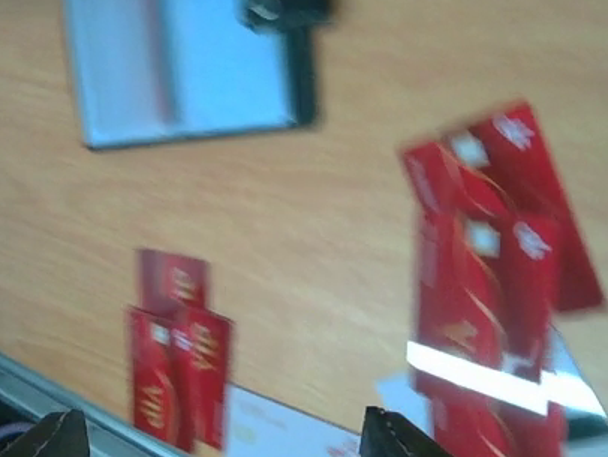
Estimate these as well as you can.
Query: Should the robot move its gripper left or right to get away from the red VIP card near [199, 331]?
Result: Right
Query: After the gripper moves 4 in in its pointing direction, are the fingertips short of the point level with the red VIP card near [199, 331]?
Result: Yes
